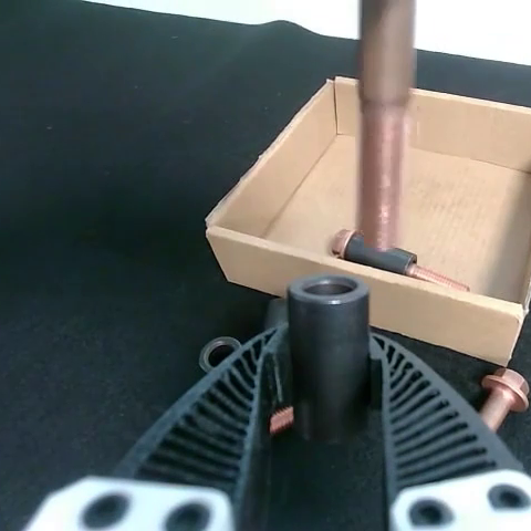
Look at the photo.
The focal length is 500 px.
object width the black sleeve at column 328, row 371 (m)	0.019
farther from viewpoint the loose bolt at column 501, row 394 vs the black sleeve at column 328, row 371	loose bolt
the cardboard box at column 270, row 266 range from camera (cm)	24.0
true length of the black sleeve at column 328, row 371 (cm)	3.9
